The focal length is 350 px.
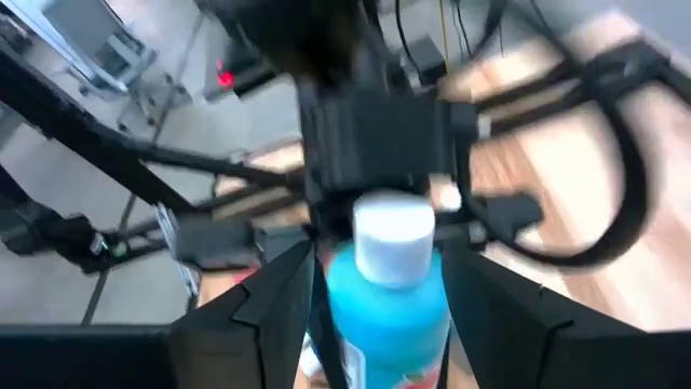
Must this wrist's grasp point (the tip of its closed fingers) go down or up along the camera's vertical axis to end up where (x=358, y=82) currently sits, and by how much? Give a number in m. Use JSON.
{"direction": "up", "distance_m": 0.078}

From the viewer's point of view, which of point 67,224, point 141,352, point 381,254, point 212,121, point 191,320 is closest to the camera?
point 141,352

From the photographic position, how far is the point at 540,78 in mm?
538

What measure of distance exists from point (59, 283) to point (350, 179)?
2.763 m

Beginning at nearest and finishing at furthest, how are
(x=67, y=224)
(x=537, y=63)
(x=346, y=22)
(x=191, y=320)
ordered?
(x=191, y=320) → (x=346, y=22) → (x=537, y=63) → (x=67, y=224)

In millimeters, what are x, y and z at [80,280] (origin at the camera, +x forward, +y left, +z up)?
(2112, 1610, -509)

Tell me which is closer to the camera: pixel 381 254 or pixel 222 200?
pixel 381 254

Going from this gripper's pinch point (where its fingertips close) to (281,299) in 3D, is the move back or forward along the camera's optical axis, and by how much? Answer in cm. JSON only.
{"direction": "back", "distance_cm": 3.8}

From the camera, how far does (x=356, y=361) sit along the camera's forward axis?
141mm

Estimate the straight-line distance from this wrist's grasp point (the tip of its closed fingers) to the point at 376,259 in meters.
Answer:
0.013

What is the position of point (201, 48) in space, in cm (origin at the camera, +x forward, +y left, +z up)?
(345.3, 142.7, 146.9)

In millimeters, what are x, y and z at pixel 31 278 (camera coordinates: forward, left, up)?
(2318, 2089, -544)

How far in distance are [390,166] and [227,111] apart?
8.886 ft

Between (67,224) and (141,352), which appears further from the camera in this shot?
(67,224)

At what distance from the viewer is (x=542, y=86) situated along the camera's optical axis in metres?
0.523

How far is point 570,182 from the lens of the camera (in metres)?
0.437

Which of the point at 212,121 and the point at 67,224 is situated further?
the point at 212,121

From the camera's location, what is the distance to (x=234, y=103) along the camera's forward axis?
2633 mm

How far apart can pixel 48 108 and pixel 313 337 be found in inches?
17.69

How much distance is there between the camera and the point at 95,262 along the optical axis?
662mm

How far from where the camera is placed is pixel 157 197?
54.1 centimetres

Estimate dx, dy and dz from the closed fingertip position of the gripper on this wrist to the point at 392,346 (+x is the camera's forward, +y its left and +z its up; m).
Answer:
(0.020, -0.007, -0.037)

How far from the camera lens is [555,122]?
1.624 ft

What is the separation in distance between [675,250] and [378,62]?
0.385 m

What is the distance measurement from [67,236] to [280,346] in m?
0.721

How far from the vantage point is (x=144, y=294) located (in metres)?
1.843

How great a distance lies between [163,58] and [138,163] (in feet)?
11.586
